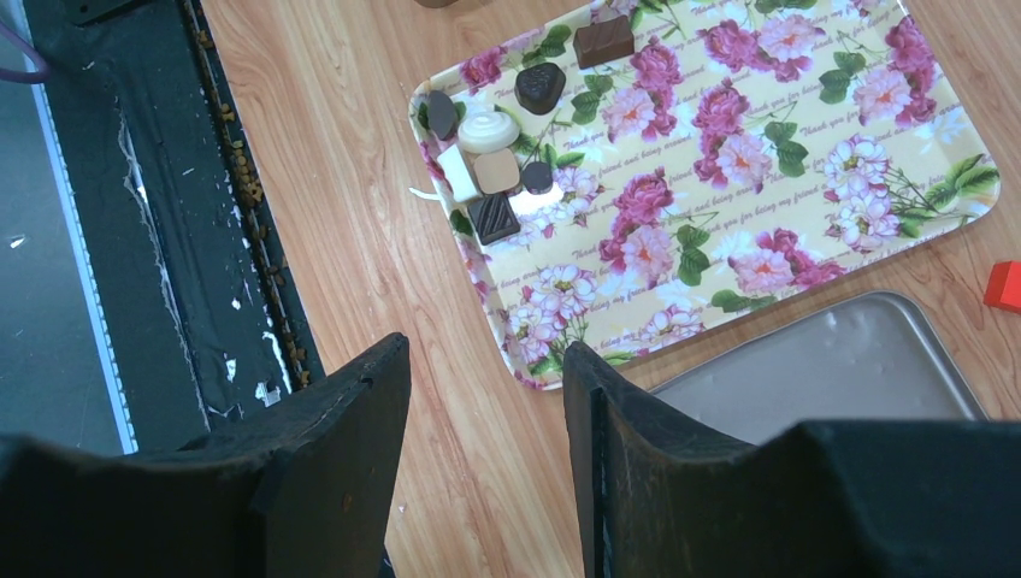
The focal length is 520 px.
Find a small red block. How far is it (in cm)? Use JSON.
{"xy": [1004, 279], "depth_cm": 28.3}
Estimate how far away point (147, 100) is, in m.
0.378
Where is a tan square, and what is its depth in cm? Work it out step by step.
Location: (497, 174)
Opposite edges: (475, 177), (518, 166)
Apparent size = √((518 − 475)² + (177 − 166)²) = 44 px
Physical size ≈ 2.8 cm
Distance from the camera = focal length × physical size / apparent size = 520 × 2.8 / 44 = 33.1 cm
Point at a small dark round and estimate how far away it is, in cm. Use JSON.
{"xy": [537, 175], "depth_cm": 32.3}
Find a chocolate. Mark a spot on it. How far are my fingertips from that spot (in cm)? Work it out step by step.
Where the fingertips would meet: at (484, 349), depth ≈ 14.9 cm
Chocolate: at (605, 41), depth ≈ 32.1 cm
Forward = object depth − fingertip depth = 32.1 − 14.9 = 17.2 cm
Right of the fingertips ≈ 6.8 cm
Down from the fingertips ≈ -17.0 cm
Straight-line distance = √(forward² + right² + down²) = √(17.2² + 6.8² + (-17.0)²) = 25.1 cm
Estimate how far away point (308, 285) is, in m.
0.349
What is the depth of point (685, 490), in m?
0.048
